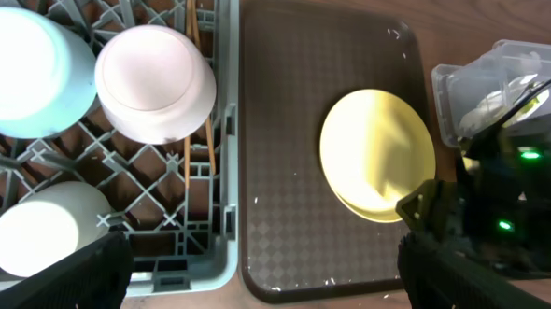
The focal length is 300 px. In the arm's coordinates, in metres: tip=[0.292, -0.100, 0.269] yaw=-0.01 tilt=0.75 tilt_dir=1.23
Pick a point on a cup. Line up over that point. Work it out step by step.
Cup: at (28, 62)
Where the gripper would land: (192, 224)
Offset right in the image ≈ -0.148 m
Offset up in the image ≈ 0.133 m
Image right, in the arm's axes = (cos(yaw), sin(yaw)) = (cos(-0.01), sin(-0.01)) = (1.000, -0.010)
Image up, in the arm's axes = (-sin(yaw), cos(yaw)) = (0.010, 1.000)
Move = offset right · image right + offset up · image up = -0.148 · (1.000, -0.010) + 0.133 · (0.010, 1.000) = (-0.147, 0.134) m
Goal = tip + move = (0.292, -0.100) + (-0.147, 0.134) = (0.145, 0.034) m
Length of the move = √((-0.147)² + 0.134²) = 0.199 m
Lined up before the move (within 0.02 m)? 0.199 ≥ 0.02, so no
